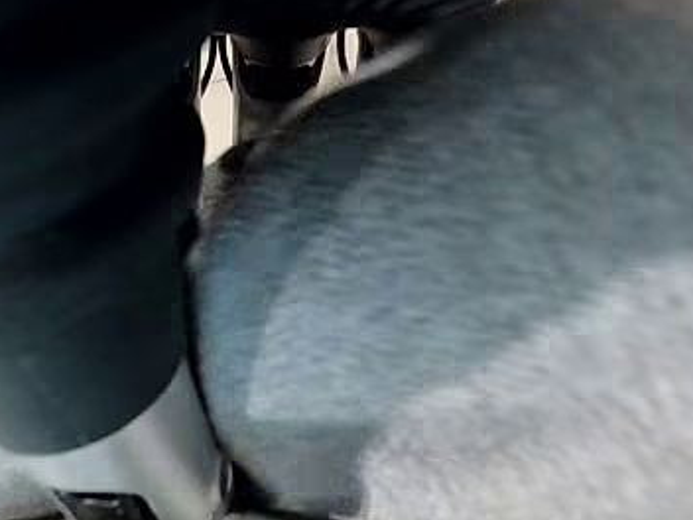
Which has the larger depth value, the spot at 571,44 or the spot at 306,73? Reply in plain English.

Looking at the spot at 571,44 and the spot at 306,73, the one further back is the spot at 306,73.

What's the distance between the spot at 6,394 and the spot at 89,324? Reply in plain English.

The estimated distance from the spot at 89,324 to the spot at 6,394 is 0.015 meters.

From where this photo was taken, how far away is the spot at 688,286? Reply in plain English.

From the viewpoint of this photo, the spot at 688,286 is 0.073 meters away.

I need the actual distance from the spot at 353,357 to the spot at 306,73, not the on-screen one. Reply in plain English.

Measured in 3D, the distance from the spot at 353,357 to the spot at 306,73 is 0.086 meters.

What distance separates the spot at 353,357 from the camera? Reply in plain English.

Seen from the camera, the spot at 353,357 lies at a depth of 0.087 meters.

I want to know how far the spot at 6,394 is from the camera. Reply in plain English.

The camera sees the spot at 6,394 at a depth of 0.068 meters.

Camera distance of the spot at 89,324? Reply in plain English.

Measured from the camera, the spot at 89,324 is 0.067 meters away.

